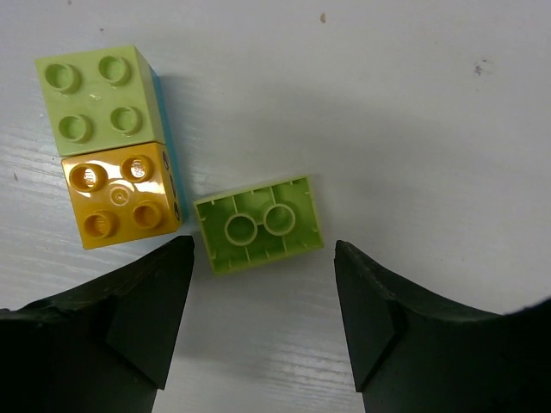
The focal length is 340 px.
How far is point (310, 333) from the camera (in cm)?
16.8
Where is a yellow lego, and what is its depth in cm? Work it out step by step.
Location: (121, 188)
Edges: (73, 204), (173, 184)
Apparent size = sqrt((173 - 73)^2 + (204 - 184)^2) = 102 px
Actual size ≈ 3.3 cm
Depth = focal length * actual size / apparent size = 340 * 3.3 / 102 = 11.0 cm
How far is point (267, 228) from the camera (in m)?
0.141
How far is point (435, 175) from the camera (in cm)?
16.8
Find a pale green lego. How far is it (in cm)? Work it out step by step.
Location: (259, 225)
Edges: (204, 238), (316, 212)
Apparent size = sqrt((316 - 204)^2 + (238 - 212)^2) = 115 px
Actual size ≈ 4.9 cm
Depth = focal length * actual size / apparent size = 340 * 4.9 / 115 = 14.5 cm
